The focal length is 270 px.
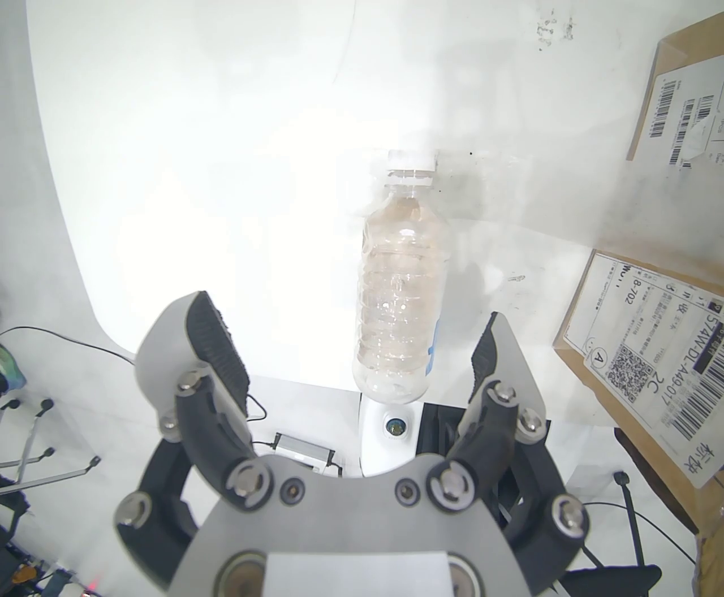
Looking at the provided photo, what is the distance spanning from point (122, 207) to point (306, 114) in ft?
0.629

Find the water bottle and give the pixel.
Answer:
(403, 294)

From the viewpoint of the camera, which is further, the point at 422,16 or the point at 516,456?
the point at 422,16

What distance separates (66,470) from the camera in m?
1.679

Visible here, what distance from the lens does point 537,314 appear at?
0.756 ft

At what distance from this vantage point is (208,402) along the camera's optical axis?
3.04 inches

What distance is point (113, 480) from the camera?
1611 mm

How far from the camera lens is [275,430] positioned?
121.2 cm

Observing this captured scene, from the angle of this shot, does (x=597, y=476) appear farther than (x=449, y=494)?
Yes

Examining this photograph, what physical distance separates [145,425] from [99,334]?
534mm

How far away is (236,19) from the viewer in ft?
0.553

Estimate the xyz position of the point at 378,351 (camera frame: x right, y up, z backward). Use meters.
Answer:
(0.020, -0.037, -0.197)

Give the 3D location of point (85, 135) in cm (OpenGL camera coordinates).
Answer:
(-23.2, 14.4, -21.4)

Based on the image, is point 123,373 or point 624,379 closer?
point 624,379

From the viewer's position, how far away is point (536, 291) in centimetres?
22.2

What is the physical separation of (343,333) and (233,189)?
15.9 centimetres

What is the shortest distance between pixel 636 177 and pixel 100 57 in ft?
1.364

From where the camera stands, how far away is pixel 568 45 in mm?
152
